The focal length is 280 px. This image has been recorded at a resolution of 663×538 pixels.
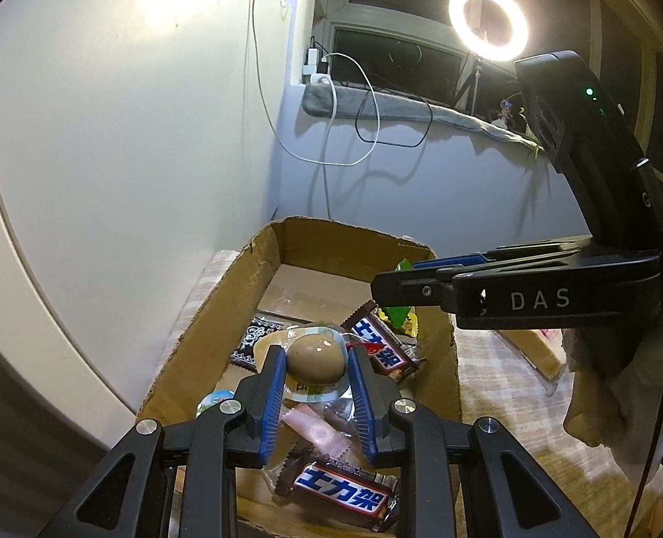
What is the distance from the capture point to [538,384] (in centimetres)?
22.3

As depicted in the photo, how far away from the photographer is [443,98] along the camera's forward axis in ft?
3.711

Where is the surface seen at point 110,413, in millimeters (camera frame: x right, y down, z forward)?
(-151, 98, 130)

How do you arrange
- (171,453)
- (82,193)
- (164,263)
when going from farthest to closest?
1. (164,263)
2. (82,193)
3. (171,453)

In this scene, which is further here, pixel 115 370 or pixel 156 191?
pixel 156 191

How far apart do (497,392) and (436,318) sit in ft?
0.339

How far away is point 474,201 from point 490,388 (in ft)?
1.950

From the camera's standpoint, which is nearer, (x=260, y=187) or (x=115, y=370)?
(x=115, y=370)

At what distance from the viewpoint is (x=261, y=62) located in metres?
0.355

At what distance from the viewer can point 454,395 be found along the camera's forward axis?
15.0 centimetres

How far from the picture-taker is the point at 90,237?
121mm

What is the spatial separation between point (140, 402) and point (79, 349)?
9.3cm

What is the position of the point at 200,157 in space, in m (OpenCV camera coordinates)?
(-0.133, -0.117, 0.252)

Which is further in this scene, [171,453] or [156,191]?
[156,191]

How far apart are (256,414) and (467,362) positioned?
0.235 metres

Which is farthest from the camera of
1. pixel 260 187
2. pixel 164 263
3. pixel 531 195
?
pixel 531 195

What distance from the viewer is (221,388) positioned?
188mm

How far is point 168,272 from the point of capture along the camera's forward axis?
0.228m

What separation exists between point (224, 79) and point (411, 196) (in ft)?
1.791

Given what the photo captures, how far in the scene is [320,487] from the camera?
0.122 metres

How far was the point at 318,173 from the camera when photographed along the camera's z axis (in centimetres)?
67.3

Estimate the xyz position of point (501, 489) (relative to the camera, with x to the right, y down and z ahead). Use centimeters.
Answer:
(4.0, 5.0, 4.1)

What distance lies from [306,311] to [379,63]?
134.6 centimetres
